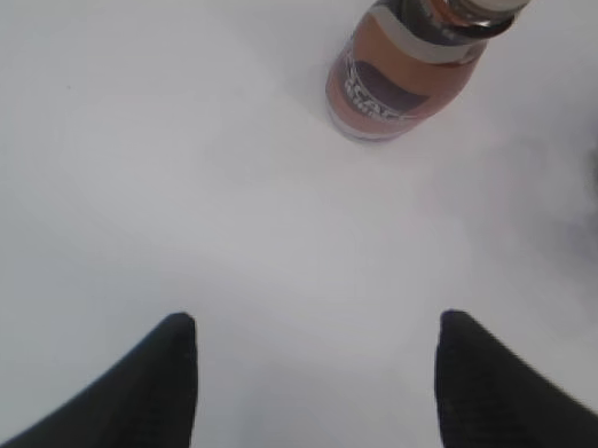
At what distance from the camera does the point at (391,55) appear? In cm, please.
22.7 cm

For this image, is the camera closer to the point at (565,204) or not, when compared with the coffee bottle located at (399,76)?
no

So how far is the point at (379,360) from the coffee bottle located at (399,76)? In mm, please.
158 mm

